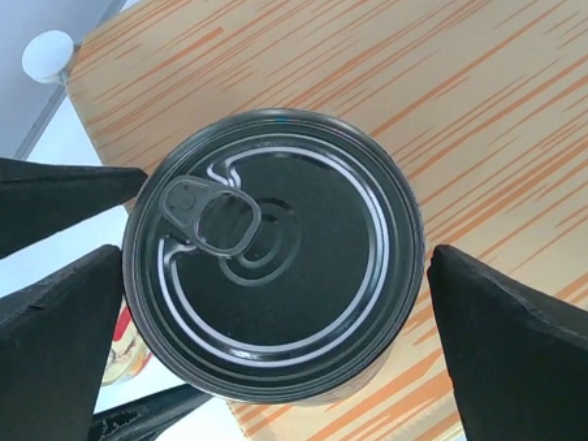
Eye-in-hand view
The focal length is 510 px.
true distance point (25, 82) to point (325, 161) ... 697 mm
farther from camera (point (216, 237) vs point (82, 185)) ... point (82, 185)
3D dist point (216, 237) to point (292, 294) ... 27 mm
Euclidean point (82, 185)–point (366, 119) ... 147 mm
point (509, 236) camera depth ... 239 mm
